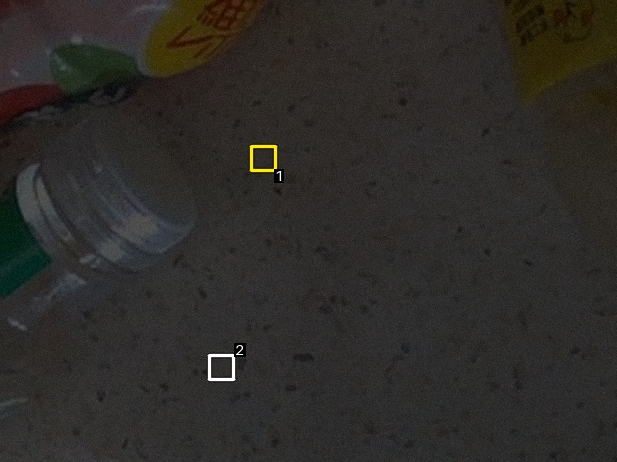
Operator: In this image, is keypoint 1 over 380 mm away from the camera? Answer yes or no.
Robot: No
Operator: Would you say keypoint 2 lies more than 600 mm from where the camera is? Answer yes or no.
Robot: No
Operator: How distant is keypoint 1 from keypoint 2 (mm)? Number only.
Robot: 59
